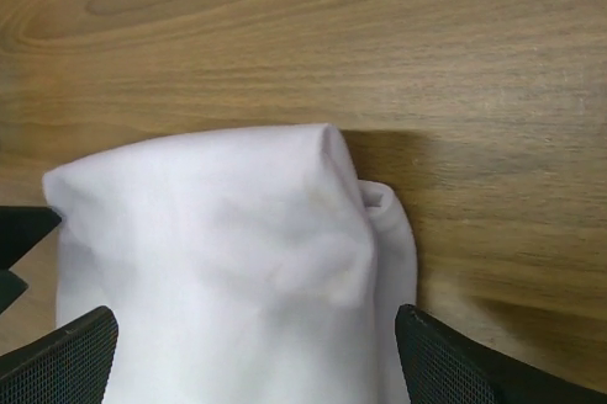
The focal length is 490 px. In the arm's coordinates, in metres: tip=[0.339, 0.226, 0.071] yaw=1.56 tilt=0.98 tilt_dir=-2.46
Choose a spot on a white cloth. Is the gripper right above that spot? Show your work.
White cloth: pixel (226, 242)
Where the gripper would land: (312, 298)
Offset right in the picture ≈ -0.045 m
Offset up in the picture ≈ 0.016 m
Picture right, in the arm's axes = (cos(yaw), sin(yaw)) = (cos(1.56), sin(1.56)) = (0.011, 1.000)
Picture up, in the arm's axes = (-sin(yaw), cos(yaw)) = (-1.000, 0.011)
Move = offset right × picture right + offset up × picture up = -0.045 × (0.011, 1.000) + 0.016 × (-1.000, 0.011) = (-0.016, -0.045) m
New position = tip + move = (0.339, 0.226) + (-0.016, -0.045) = (0.323, 0.181) m
Distance to move = √((-0.016)² + (-0.045)²) = 0.048 m
Lined up (within 0.02 m)? 0.048 ≥ 0.02, so no
